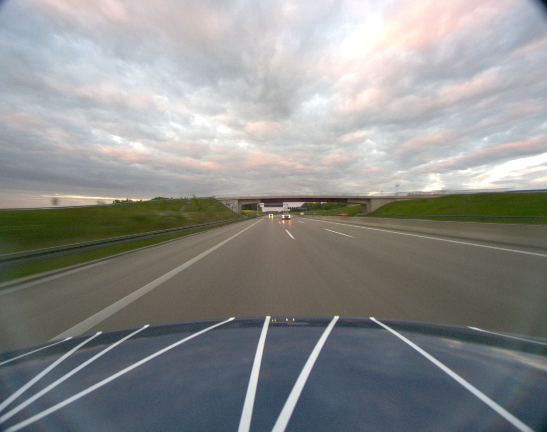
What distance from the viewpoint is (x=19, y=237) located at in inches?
285

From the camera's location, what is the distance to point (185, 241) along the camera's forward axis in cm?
1261

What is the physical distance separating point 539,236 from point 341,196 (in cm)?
6128

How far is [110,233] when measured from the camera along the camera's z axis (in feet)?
36.0

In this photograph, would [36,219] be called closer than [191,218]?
Yes

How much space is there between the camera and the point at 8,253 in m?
6.57

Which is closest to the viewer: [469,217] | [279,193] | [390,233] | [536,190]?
[390,233]

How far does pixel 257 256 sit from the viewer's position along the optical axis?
7.76m

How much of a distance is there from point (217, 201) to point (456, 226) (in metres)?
59.7

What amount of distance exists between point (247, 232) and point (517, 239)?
50.7 feet

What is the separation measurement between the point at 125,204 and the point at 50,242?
67511 millimetres

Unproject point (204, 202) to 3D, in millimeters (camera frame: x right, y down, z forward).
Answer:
(-21680, -4358, 62544)

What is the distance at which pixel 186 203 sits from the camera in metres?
62.8

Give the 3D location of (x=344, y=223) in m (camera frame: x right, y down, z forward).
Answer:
(9.34, 0.91, 27.01)

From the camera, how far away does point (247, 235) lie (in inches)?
596

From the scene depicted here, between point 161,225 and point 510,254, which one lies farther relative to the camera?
point 161,225

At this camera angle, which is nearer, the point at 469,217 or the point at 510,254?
the point at 510,254

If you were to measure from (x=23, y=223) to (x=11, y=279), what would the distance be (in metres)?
4.55

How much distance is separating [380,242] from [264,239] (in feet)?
20.9

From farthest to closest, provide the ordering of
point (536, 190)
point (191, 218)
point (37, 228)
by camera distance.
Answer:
point (536, 190), point (191, 218), point (37, 228)

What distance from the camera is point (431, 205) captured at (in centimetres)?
4497

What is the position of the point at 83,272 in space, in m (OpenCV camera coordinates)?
(-5.85, 1.73, 6.07)

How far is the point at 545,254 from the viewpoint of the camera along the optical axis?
716 centimetres
